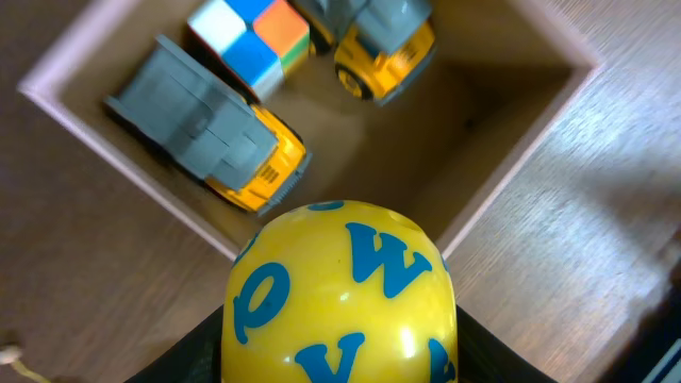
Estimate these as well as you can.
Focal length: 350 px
[request] Find the distance between the yellow ball seen at [339, 293] and the camera. Give it in centimeters.
[reply] 6.9 cm
[request] Find the distance between the colour cube seen at [250, 38] and the camera. Give it in centimeters.
[reply] 19.7 cm
[request] Find the distance between the spot at pixel [234, 149] and the camera. Give it in centimeters.
[reply] 17.9 cm
[request] Find the distance between the spot at pixel [566, 247] and the camera. Give it in centimeters.
[reply] 28.5 cm
[request] Find the distance between the spot at pixel [27, 177] and the camera. Give it in centimeters.
[reply] 23.7 cm
